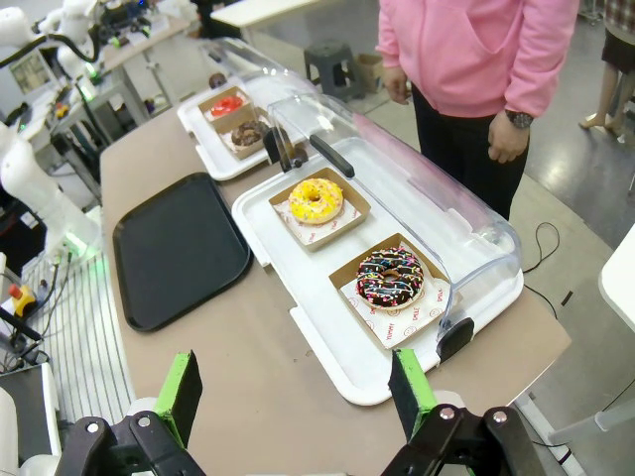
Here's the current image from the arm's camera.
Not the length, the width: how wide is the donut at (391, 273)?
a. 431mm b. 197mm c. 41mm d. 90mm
d.

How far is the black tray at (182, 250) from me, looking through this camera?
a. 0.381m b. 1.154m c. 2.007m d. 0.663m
d.

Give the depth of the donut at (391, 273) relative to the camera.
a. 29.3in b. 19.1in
b.

